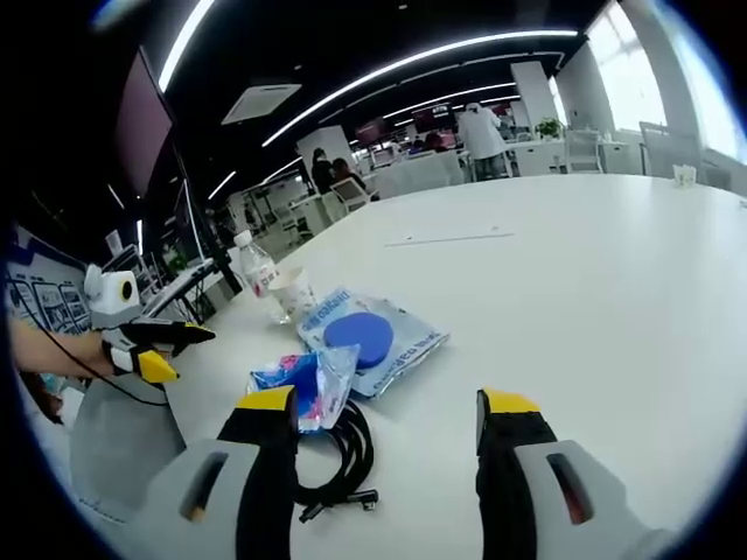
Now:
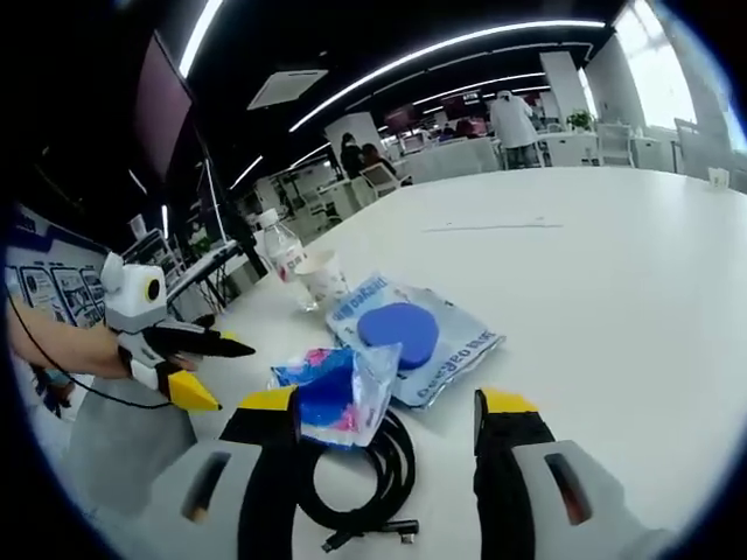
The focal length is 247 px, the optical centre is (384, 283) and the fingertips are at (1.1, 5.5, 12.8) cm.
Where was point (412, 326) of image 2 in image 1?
[370, 331]
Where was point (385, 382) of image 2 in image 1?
[345, 376]
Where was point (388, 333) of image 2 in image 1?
[349, 338]
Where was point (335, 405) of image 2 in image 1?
[305, 399]
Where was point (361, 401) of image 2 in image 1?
[324, 392]
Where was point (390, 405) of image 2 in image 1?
[350, 397]
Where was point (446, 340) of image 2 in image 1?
[399, 341]
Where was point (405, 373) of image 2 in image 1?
[363, 371]
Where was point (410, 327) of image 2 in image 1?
[368, 332]
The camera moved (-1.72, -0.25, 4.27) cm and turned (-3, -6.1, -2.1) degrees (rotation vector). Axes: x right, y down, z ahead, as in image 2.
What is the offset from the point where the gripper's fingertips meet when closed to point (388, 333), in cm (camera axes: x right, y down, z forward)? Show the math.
Same point in image 1: (349, 338)
Lens distortion: small
With the camera's turn undone = (349, 338) rotated by (3, 6.1, 2.1) degrees = (374, 323)
Shift in x = 374 - 388 = -14 px
Pixels from centre = 374 - 384 = -10 px
Depth = (focal length * move right - pixels from centre * move ahead) / shift = (247 * (-1.72) - (-10) * 4.27) / (-14) = (-424.84 - (-42.7)) / (-14) = -382.14 / (-14) = 27.3 cm
Right of the camera = (x - centre x) * depth / focal length = (388 - 384) * 27.3 / 247 = 0.4 cm
Down from the camera = (y - centre y) * depth / focal length = (333 - 283) * 27.3 / 247 = 5.5 cm
From the fingertips = (right, down, depth) - fingertips = (0.4, 5.5, 27.3) - (1.1, 5.5, 12.8) = (-0.7, 0.0, 14.5) cm
Between the fingers? no
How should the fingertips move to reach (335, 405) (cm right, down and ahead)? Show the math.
Same point in image 1: (305, 399)
Lens distortion: too large to triangulate
Depth ≈ 18.4 cm
Right of the camera ≈ -4.1 cm
Down from the camera ≈ 10.1 cm
From the fingertips = (right, down, depth) - fingertips = (-4.1, 10.1, 18.4) - (1.1, 5.5, 12.8) = (-5.2, 4.6, 5.6) cm
Between the fingers? no
